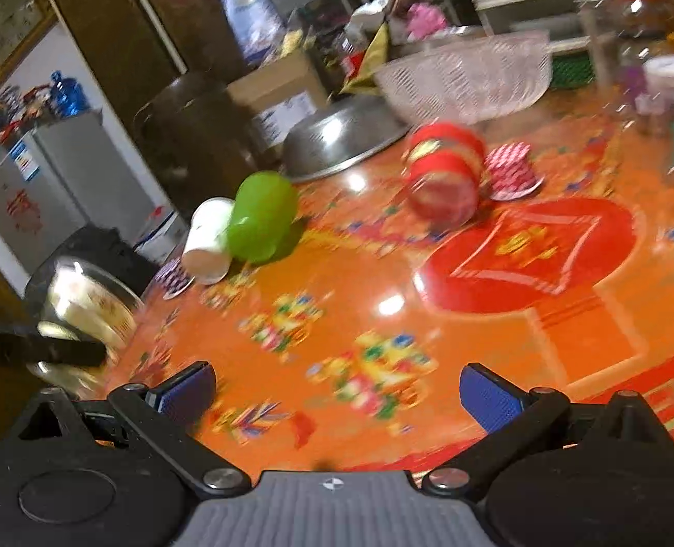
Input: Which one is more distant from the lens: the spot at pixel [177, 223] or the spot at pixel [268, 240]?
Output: spot at pixel [177, 223]
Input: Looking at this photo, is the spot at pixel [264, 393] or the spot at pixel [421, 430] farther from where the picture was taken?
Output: spot at pixel [264, 393]
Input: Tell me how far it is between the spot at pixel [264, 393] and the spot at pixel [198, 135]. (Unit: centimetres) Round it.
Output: 54
